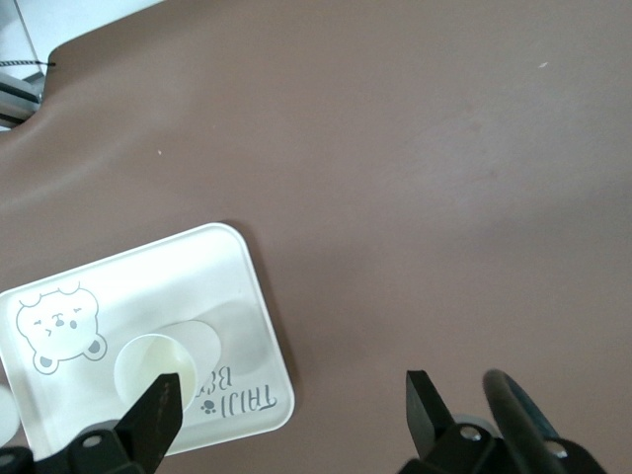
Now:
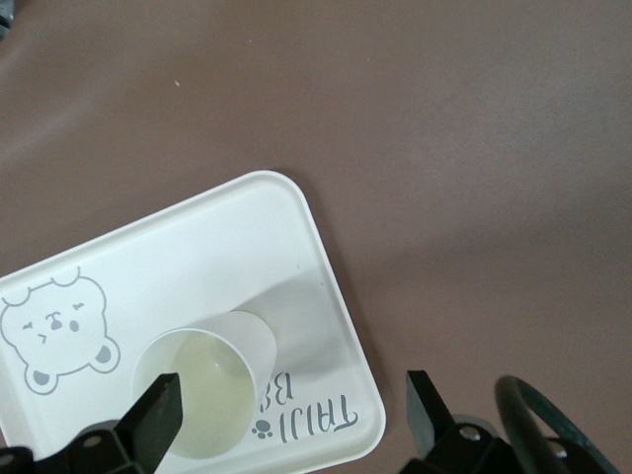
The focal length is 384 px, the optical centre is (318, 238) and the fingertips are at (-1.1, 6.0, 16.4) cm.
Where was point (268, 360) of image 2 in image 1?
[212, 357]
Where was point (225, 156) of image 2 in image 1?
[191, 208]
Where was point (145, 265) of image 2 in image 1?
[129, 283]
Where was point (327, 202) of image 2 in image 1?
[262, 247]
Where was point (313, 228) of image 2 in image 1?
[250, 266]
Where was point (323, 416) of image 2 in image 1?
[252, 399]
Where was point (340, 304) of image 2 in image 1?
[266, 321]
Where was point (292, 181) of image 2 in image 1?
[237, 232]
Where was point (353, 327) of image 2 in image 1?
[275, 337]
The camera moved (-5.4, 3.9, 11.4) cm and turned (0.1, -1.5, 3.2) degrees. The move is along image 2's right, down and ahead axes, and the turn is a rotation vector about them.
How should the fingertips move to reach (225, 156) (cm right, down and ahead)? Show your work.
Match in image 1: (191, 208)
Lens distortion: small
With the camera's turn undone = (191, 208) rotated by (-0.1, 1.5, -3.2) degrees = (201, 216)
Shift in y = 216 − 156 = 60 px
Pixels from centre = 216 − 238 = -22 px
Depth = (focal length × move down − pixels from centre × move ahead) ÷ shift = (384 × 3.9 − (-22) × 11.4) ÷ 60 = (1497.6 − (-250.8)) ÷ 60 = 1748.4 ÷ 60 = 29.1 cm
Right of the camera = (x − centre x) × depth ÷ focal length = (225 − 318) × 29.1 ÷ 384 = -7.0 cm
Down from the camera = (y − centre y) × depth ÷ focal length = (156 − 238) × 29.1 ÷ 384 = -6.2 cm
Offset = (right, down, depth) − fingertips = (-7.0, -6.2, 29.1) − (-1.1, 6.0, 16.4) = (-5.9, -12.2, 12.7) cm
If I closed now, would that point be between the fingertips? no
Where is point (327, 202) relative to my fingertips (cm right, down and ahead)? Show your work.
Match in image 1: (262, 247)
Lens distortion: small
With the camera's turn undone = (262, 247) rotated by (-0.1, 1.5, -3.2) degrees = (273, 250)
Shift in x = 273 − 327 = -54 px
Pixels from centre = 273 − 318 = -45 px
Depth = (focal length × move right − pixels from centre × move ahead) ÷ shift = (384 × (-5.4) − (-45) × 11.4) ÷ (-54) = (-2073.6 − (-513)) ÷ (-54) = -1560.6 ÷ (-54) = 28.9 cm
Right of the camera = (x − centre x) × depth ÷ focal length = (327 − 318) × 28.9 ÷ 384 = 0.7 cm
Down from the camera = (y − centre y) × depth ÷ focal length = (202 − 238) × 28.9 ÷ 384 = -2.7 cm
Offset = (right, down, depth) − fingertips = (0.7, -2.7, 28.9) − (-1.1, 6.0, 16.4) = (1.8, -8.7, 12.5) cm
If I closed now, would that point be between the fingertips? no
